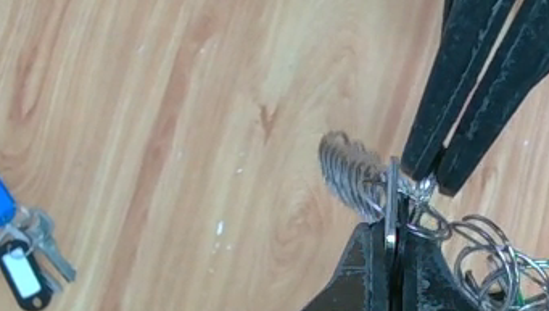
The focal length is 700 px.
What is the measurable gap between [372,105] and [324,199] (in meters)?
0.067

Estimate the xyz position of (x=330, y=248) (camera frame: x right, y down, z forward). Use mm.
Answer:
(36, 59, 440)

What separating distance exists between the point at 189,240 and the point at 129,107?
0.313 feet

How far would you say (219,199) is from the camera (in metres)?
0.457

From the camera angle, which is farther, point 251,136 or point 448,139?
point 251,136

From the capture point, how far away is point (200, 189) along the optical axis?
0.460 m

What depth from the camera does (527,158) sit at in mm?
423

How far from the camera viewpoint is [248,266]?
1.472 feet

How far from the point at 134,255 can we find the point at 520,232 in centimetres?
24.5

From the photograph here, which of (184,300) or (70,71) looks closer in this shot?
(184,300)

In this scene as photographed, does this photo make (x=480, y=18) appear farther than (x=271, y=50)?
No

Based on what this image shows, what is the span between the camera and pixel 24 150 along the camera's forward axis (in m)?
0.484

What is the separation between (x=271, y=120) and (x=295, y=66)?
1.49 inches

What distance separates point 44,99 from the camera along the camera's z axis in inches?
19.11

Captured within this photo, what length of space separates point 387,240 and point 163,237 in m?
0.345

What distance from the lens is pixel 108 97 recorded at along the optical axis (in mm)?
478

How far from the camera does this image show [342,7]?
0.456 metres

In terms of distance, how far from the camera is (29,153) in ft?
1.585

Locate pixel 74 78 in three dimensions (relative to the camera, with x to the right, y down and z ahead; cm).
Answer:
(-12.7, -5.0, 48.3)

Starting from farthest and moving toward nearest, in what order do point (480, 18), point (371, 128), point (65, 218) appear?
point (65, 218), point (371, 128), point (480, 18)

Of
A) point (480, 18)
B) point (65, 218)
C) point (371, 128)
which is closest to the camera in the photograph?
point (480, 18)

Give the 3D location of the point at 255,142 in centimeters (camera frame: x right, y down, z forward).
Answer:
(-1.1, -0.8, 45.7)

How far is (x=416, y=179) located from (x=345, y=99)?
0.308m
